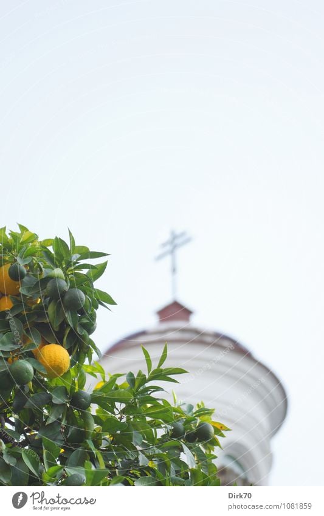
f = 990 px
The physical width of the green leaf at [56, 313] comes out to 0.04 meters.
The physical width of the citrus fruit at [54, 360] comes out to 0.07 meters.
